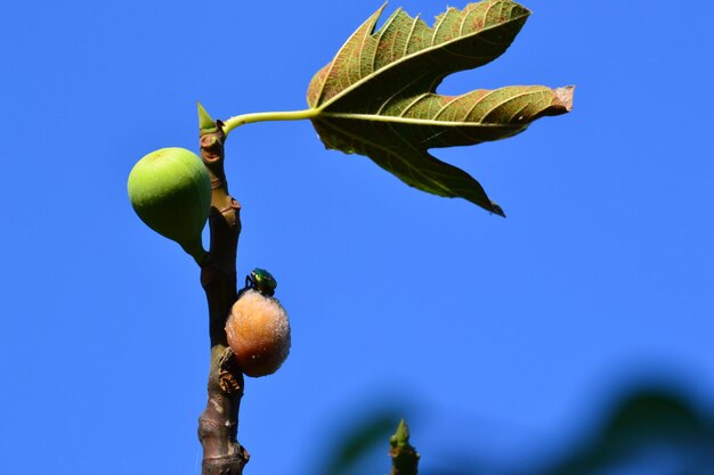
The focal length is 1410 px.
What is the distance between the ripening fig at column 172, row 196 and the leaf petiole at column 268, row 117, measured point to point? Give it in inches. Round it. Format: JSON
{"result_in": 3}
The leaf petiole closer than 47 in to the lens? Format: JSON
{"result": true}
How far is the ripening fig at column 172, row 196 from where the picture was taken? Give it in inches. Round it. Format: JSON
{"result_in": 23}
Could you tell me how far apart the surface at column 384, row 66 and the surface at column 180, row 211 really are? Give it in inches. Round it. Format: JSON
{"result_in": 5}
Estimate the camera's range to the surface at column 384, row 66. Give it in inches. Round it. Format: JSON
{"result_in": 26}
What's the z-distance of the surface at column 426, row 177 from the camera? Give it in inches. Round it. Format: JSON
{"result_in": 26}
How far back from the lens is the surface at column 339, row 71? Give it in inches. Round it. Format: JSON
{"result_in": 26}
